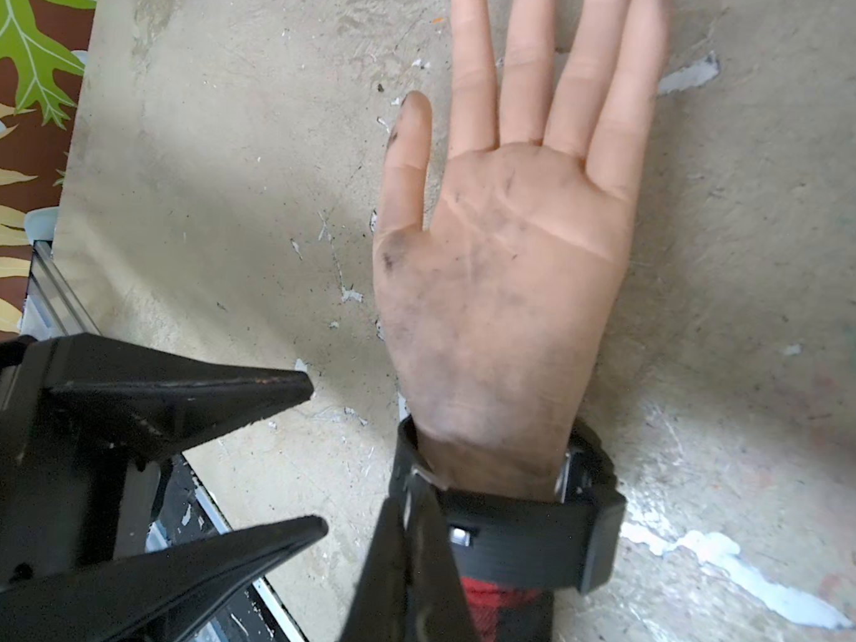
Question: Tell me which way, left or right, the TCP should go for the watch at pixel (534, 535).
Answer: right

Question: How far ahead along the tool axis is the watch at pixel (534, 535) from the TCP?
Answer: 0.5 inches

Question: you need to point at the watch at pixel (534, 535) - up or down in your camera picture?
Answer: down

